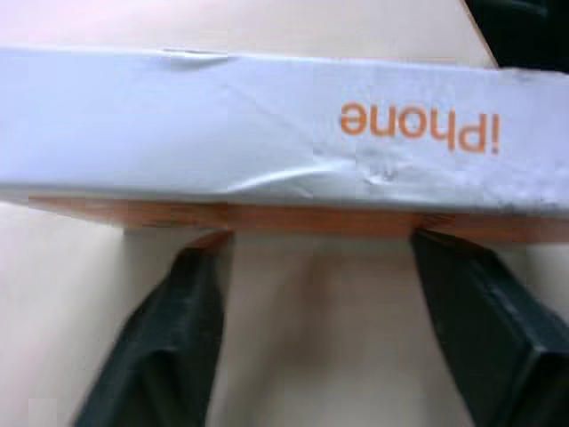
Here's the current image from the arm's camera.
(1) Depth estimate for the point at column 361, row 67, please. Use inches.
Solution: The point at column 361, row 67 sits about 2.3 in away.
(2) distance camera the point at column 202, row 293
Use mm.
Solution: About 67 mm.
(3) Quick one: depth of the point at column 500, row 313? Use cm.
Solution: Approximately 6.1 cm.
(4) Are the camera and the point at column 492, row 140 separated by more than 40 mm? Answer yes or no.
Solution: Yes.
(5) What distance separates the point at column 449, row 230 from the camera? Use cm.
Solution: 10.0 cm from the camera.
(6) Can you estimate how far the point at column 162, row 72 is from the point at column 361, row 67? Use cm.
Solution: That's roughly 3.4 cm.
